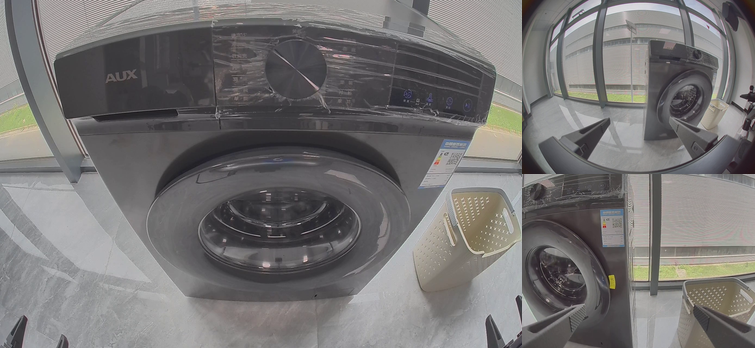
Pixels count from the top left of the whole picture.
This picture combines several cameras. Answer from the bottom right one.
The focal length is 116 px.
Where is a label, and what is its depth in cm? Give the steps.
Location: (612, 227)
Edge pixels: (611, 208), (613, 247)
Apparent span = √((613 - 611)² + (247 - 208)²) = 39 px
Actual span ≈ 11.0 cm
Distance = focal length × actual span / apparent span = 116 × 11.0 / 39 = 32.7 cm
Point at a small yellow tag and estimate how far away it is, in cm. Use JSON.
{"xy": [612, 282], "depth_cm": 36.7}
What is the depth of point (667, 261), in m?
1.032
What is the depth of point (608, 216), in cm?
30.9
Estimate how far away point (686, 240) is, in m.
0.964
